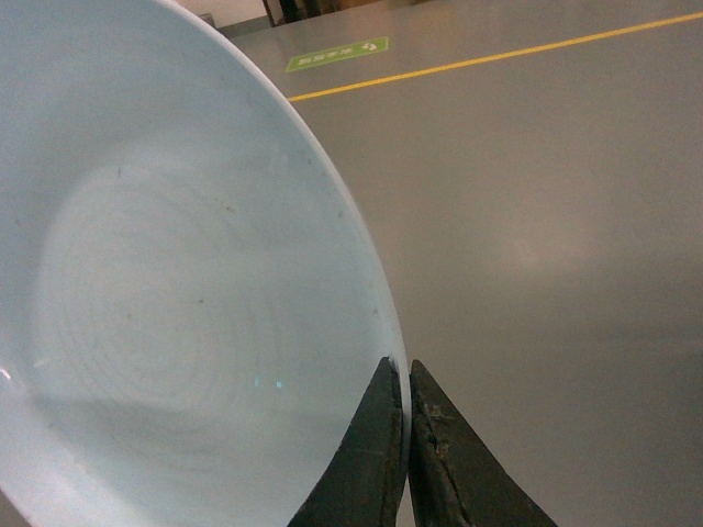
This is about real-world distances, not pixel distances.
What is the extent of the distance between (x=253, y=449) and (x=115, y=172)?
85mm

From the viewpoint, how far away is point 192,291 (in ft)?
0.397

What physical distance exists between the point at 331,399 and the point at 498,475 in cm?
5.0

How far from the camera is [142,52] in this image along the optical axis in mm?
99

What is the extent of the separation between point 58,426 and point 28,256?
65 mm

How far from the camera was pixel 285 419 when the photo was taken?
117mm

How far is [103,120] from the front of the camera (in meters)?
0.115

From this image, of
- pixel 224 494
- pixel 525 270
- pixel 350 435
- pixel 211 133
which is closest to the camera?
pixel 350 435

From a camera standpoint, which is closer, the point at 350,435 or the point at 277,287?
the point at 350,435

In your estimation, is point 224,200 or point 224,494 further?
point 224,494

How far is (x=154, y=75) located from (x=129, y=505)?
0.146 m

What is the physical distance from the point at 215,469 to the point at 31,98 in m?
0.121

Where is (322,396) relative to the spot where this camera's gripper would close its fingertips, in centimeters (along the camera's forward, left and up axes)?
(0.9, 1.8, -0.8)

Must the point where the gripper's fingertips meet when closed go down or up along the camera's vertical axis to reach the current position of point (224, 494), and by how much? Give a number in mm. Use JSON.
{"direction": "down", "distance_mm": 47}

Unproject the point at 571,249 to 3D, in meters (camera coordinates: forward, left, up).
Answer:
(1.431, -0.704, 0.085)

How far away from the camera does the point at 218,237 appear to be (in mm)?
112

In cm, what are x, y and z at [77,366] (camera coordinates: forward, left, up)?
(15.6, 9.9, -3.2)

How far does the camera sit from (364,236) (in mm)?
89

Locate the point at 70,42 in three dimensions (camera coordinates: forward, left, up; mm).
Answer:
(106, 69, 57)

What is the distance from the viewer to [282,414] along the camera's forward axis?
11.7 centimetres

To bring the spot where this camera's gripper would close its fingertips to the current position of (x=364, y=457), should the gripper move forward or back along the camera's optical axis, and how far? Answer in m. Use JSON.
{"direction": "back", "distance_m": 0.033}

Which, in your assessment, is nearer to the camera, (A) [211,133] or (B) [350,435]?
(B) [350,435]

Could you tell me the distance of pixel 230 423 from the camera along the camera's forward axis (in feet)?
0.446

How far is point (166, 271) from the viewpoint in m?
0.126

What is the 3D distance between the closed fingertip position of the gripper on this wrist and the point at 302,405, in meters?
0.028

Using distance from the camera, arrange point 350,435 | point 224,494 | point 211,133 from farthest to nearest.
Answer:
1. point 224,494
2. point 211,133
3. point 350,435

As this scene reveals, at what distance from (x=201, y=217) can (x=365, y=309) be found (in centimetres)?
4.9
